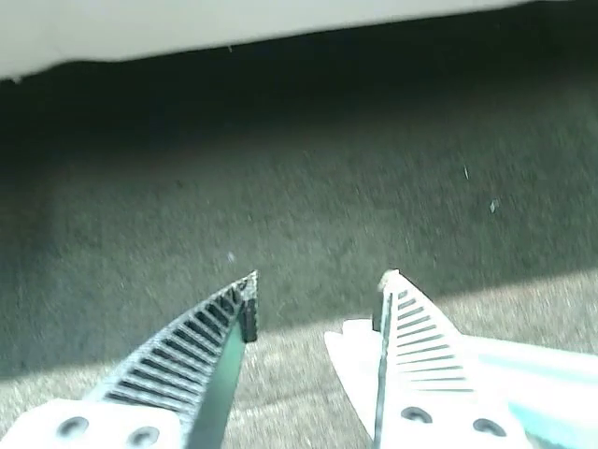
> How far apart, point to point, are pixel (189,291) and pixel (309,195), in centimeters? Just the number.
11.5
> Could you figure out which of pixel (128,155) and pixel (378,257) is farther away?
pixel (128,155)
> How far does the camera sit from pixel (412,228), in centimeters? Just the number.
30.7
